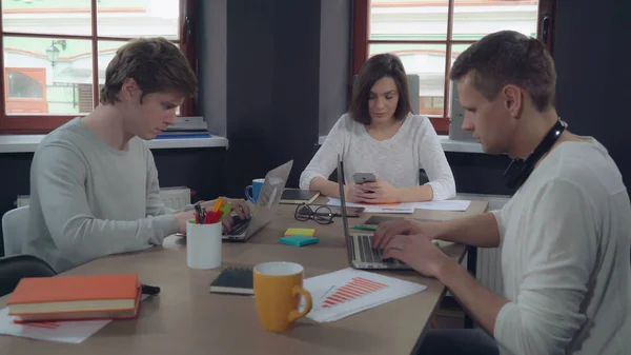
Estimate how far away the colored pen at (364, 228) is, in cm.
172.8
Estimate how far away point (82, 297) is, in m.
0.985
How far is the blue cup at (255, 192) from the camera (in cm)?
210.5
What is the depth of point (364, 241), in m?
1.423
